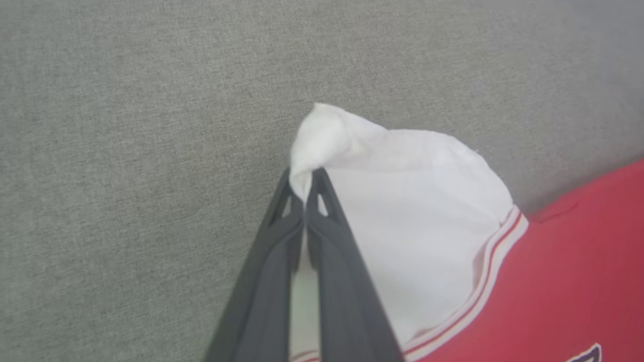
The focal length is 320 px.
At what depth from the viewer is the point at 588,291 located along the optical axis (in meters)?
0.223

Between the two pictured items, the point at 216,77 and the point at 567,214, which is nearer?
the point at 216,77

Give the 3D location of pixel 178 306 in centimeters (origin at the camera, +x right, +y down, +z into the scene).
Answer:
(-7.4, 6.4, 16.8)

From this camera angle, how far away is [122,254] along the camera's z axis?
6.58 inches

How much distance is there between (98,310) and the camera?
159 mm

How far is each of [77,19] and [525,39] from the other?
359 mm

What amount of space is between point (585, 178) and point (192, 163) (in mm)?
292

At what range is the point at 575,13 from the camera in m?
0.307

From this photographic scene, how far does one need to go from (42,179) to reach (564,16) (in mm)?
448

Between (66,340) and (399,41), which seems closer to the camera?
(66,340)

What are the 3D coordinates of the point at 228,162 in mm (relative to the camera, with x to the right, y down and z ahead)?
(-56, -12, 190)

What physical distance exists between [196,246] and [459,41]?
25.1 cm

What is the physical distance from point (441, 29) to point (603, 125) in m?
0.166

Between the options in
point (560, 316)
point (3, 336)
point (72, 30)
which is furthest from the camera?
point (560, 316)

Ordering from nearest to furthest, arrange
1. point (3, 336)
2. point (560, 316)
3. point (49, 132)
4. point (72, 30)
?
1. point (3, 336)
2. point (49, 132)
3. point (72, 30)
4. point (560, 316)

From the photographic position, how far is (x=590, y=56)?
0.955 ft

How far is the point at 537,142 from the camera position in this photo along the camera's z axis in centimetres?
24.6

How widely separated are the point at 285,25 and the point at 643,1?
44.8 centimetres

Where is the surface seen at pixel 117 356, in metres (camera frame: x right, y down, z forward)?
(-0.099, 0.086, 0.157)

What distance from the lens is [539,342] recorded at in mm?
210

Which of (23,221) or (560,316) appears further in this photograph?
(560,316)

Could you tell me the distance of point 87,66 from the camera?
18.9cm

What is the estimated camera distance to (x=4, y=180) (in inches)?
6.41
